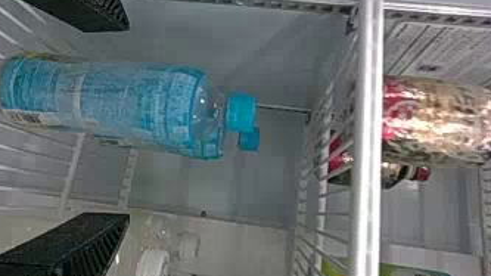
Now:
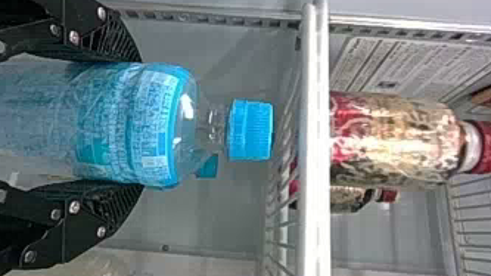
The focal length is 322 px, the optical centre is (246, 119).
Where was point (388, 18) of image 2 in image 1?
[439, 5]
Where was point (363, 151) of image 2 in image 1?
[409, 131]
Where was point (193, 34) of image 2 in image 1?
[247, 17]
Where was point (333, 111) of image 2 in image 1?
[384, 93]
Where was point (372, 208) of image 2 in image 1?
[403, 185]
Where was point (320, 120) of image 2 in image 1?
[374, 101]
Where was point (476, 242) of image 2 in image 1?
out of view
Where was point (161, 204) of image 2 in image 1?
[200, 174]
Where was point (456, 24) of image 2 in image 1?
out of view
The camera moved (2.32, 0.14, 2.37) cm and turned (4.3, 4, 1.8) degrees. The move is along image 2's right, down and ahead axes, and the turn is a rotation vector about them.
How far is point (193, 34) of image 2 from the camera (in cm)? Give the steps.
Match in image 1: (247, 17)
Lens distortion: small
Without the rotation = (247, 17) rotated by (-4.3, -4, -1.8) degrees = (222, 43)
Parallax in x = 222 - 193 = 29 px
Pixels from centre = 222 - 246 = -24 px
Depth = (focal length * move right - pixels from centre * move ahead) / parallax = (322 * 2.32 - (-24) * 2.37) / 29 = (747.04 - (-56.88)) / 29 = 803.92 / 29 = 27.7 cm
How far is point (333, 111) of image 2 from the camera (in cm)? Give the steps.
Match in image 1: (384, 93)
Lens distortion: small
Without the rotation = (384, 93) rotated by (-4.3, -4, -1.8) degrees = (357, 114)
Parallax in x = 357 - 333 = 24 px
Pixels from centre = 357 - 246 = 111 px
Depth = (focal length * move right - pixels from centre * move ahead) / parallax = (322 * 2.32 - 111 * 2.37) / 24 = (747.04 - 263.07) / 24 = 483.97 / 24 = 20.2 cm
